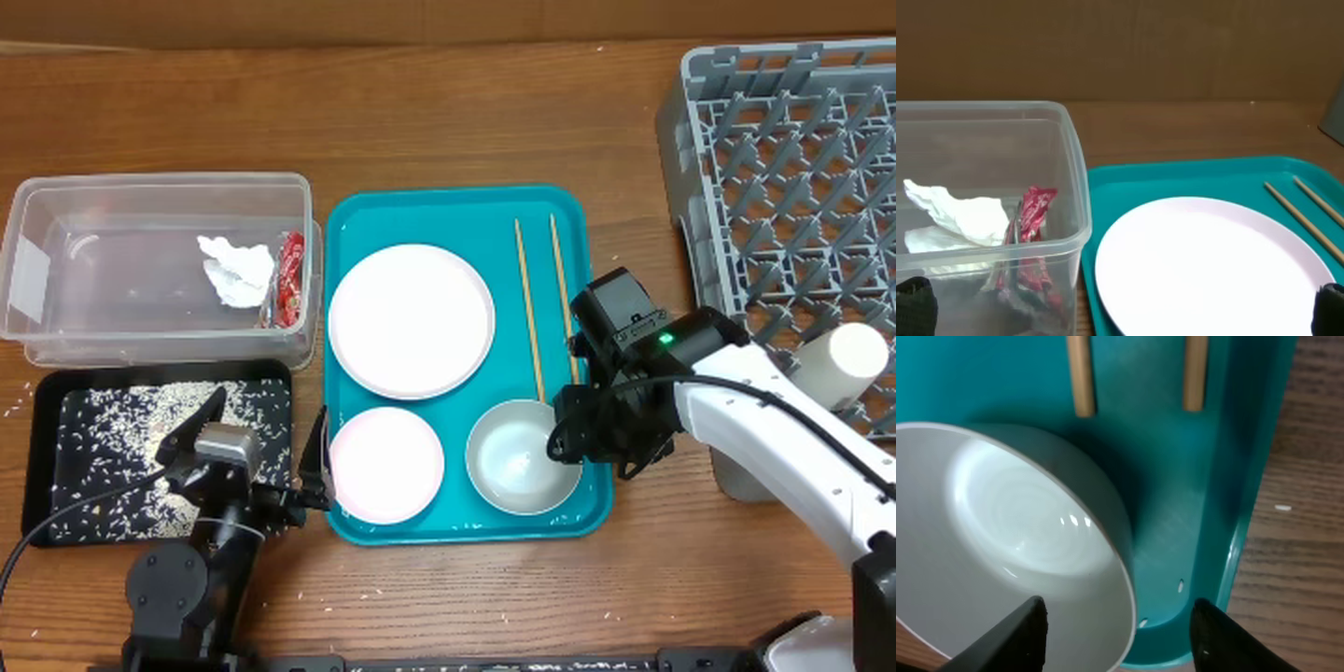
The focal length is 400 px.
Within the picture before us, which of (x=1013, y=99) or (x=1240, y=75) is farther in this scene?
(x=1240, y=75)

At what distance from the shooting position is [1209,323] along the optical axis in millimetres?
280

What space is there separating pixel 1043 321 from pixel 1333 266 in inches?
10.23

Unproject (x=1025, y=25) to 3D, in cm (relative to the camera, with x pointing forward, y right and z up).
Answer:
(53.3, -12.8, 19.5)

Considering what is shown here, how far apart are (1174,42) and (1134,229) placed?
1.150ft

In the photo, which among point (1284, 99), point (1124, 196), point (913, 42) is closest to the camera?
point (1124, 196)

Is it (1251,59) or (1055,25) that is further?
(1251,59)

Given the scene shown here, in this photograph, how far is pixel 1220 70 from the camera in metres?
0.63

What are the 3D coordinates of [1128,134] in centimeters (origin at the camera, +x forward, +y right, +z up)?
(53.3, 1.2, 4.6)

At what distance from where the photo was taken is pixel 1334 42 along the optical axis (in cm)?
63.8

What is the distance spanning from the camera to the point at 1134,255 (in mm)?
324

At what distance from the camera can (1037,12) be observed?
1.728ft

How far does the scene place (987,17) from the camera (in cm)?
51.9

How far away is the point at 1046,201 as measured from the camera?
1.040 ft

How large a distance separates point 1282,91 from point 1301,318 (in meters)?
0.48

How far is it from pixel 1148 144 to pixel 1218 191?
0.12 metres

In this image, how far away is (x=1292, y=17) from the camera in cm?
60.0

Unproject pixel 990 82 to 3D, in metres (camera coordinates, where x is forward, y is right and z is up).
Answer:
(0.570, -0.187, 0.123)

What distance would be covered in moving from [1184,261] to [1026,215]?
134 millimetres

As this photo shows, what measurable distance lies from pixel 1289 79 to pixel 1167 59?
0.23 meters

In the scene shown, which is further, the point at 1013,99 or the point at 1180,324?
the point at 1013,99

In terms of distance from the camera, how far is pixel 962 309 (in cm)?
20.4

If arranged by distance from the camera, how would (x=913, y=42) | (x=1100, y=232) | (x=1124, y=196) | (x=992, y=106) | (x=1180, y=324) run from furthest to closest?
(x=913, y=42), (x=1124, y=196), (x=1100, y=232), (x=992, y=106), (x=1180, y=324)
